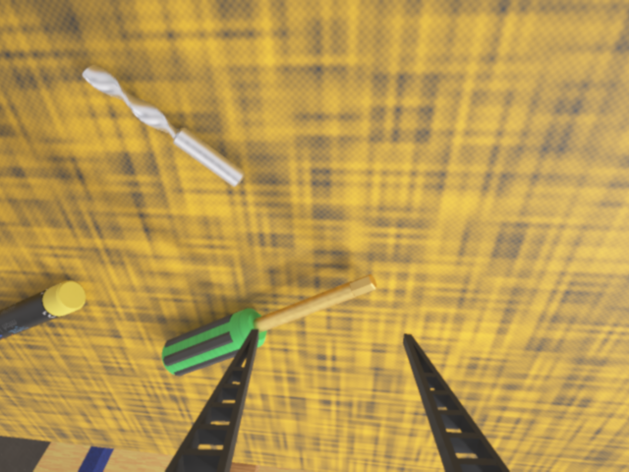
**is the screwdriver at [237, 326] left of the jaws**
Yes.

**What left-right and up-down translation of the end effector aligns it with the drill bit at [164, 125], leaving depth alone?**
Relative to where the gripper currently aims, the drill bit at [164, 125] lies 6.4 cm left and 9.4 cm up.

**The surface at [127, 334], left of the hand or right of it?**
Horizontally, the surface at [127, 334] is offset from the gripper to the left.

**Determine if the end effector, advanced 6 cm along its pointing direction, would still be short of the marker at [22, 316].**
No.

